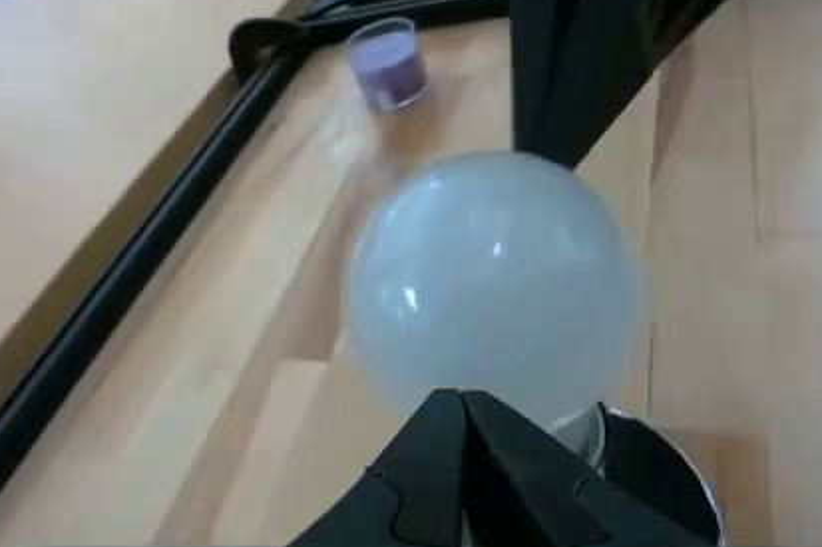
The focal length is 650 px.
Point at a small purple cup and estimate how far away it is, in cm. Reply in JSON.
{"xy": [383, 64], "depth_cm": 43.2}
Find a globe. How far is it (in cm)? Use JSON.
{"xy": [496, 279], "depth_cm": 12.1}
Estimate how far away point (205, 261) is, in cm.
39.3
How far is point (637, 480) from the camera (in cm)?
20.4
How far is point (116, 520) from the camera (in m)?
0.283
